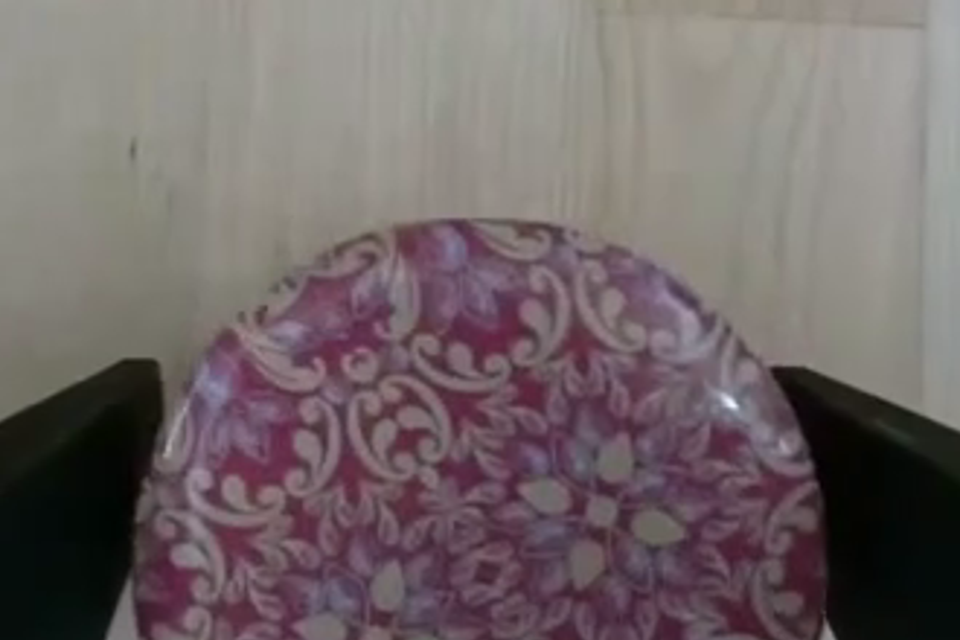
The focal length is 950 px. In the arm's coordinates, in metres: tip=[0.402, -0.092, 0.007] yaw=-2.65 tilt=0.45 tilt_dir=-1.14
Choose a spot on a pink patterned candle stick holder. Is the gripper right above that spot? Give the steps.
Pink patterned candle stick holder: pixel (478, 493)
Spot straight below the gripper: (456, 404)
Error right in the picture ~ -0.001 m
Error up in the picture ~ -0.005 m
Picture right, in the arm's axes = (cos(yaw), sin(yaw)) = (cos(-2.65), sin(-2.65)) = (-0.882, -0.472)
Picture up, in the arm's axes = (-sin(yaw), cos(yaw)) = (0.472, -0.882)
Move = error right * picture right + error up * picture up = -0.001 * (-0.882, -0.472) + (-0.005) * (0.472, -0.882) = (-0.001, 0.005) m
Goal = tip + move = (0.402, -0.092) + (-0.001, 0.005) = (0.401, -0.087) m
Length of the move = sqrt((-0.001)**2 + 0.005**2) = 0.005 m
Lined up (within 0.02 m)? 0.005 < 0.02, so yes
